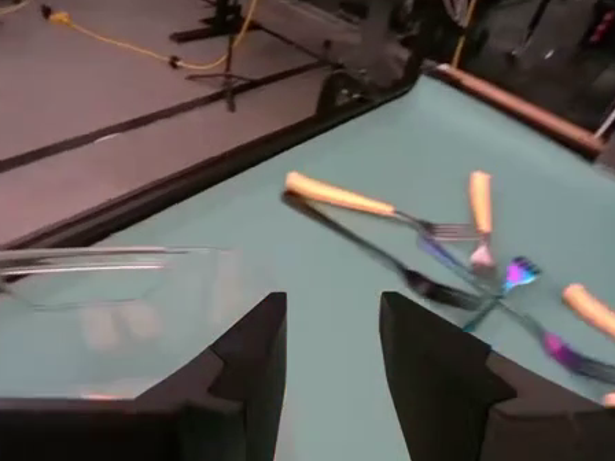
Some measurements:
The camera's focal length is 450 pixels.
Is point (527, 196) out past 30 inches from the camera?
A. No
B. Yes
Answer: A. No
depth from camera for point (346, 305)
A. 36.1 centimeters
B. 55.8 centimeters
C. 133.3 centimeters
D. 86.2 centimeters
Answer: A. 36.1 centimeters
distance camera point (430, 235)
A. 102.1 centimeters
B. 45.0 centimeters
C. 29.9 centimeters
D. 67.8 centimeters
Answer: B. 45.0 centimeters
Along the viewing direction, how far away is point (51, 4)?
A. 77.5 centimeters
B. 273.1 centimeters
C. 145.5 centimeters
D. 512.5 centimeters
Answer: B. 273.1 centimeters
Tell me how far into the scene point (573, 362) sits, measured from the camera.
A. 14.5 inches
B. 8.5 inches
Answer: A. 14.5 inches
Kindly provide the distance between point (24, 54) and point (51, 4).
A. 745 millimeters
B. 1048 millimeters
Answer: A. 745 millimeters
